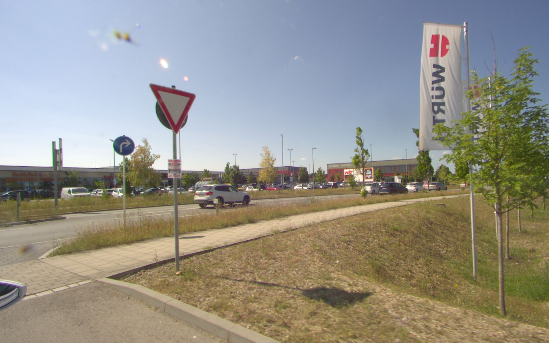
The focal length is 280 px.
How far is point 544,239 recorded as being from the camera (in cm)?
1385

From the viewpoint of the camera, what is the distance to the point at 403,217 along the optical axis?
463 inches

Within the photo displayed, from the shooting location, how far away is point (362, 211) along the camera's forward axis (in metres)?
13.4

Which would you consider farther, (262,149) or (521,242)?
(262,149)

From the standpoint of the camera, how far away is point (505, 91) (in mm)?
5875

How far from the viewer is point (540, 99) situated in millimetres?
5556

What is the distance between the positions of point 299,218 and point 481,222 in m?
12.1

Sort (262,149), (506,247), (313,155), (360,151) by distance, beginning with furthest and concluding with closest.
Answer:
(313,155)
(262,149)
(360,151)
(506,247)

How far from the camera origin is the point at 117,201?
2610 cm

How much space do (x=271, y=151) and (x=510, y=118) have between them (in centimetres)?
3776

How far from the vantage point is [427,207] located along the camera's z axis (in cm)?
1475

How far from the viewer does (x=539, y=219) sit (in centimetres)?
2101

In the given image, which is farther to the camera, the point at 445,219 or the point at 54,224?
the point at 445,219

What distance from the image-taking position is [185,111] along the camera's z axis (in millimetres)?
4804

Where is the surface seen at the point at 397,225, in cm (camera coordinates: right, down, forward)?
(451, 175, 1036)

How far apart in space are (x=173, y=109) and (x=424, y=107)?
8394 mm

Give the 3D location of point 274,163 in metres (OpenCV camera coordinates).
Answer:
(-0.01, -1.92, 42.17)

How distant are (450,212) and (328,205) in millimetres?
6333

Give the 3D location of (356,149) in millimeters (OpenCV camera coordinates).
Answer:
(6394, -2067, 21897)

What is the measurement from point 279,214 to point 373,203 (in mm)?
9786

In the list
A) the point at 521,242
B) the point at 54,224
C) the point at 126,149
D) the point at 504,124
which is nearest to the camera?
the point at 504,124

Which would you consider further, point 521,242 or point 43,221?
point 521,242

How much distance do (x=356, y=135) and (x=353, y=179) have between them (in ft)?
108
